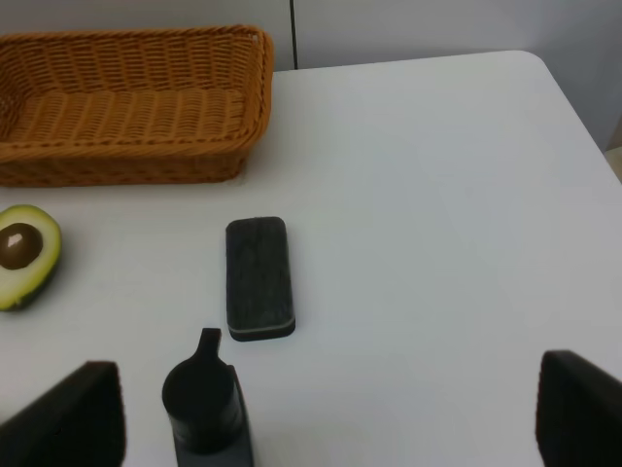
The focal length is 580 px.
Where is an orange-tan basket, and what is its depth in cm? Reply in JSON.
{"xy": [127, 108], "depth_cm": 62.2}
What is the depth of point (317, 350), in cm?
42.0
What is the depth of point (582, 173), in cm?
52.9
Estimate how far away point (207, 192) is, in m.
0.535
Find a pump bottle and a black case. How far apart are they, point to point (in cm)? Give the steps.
Pump bottle: pixel (205, 399), depth ≈ 25.2 cm
Black case: pixel (259, 277), depth ≈ 44.7 cm
Difference in the image plane ≈ 3.9 cm
Depth difference = 44.7 - 25.2 = 19.5 cm
Distance = √(difference in the image plane² + depth difference²) = √(3.9² + 19.5²) = 19.9 cm
